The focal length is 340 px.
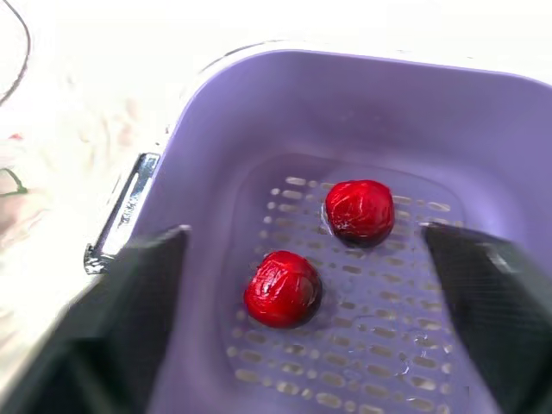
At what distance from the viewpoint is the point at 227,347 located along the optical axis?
6.01 inches

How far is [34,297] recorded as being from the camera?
17.7cm

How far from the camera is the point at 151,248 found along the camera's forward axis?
0.076 m

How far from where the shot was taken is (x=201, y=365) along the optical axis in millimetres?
145

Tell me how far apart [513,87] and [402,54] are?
0.038 meters

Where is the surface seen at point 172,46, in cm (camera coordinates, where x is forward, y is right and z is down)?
(23.2, -7.3, -11.2)

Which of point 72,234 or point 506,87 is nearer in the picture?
point 506,87

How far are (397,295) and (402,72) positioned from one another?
9.3cm

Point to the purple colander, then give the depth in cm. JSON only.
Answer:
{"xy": [258, 112], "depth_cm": 14.8}

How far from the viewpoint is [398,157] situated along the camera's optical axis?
6.20 inches

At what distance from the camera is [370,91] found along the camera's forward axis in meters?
0.130

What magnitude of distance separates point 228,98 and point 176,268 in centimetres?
7.5

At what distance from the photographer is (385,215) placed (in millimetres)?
147

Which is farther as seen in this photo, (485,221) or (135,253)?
(485,221)

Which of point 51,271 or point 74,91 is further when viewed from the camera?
point 74,91

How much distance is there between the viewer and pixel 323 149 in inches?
6.52

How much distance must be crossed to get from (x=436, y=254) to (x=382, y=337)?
67mm

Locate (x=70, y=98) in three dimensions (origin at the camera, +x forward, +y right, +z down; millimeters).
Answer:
(224, -139, -73)
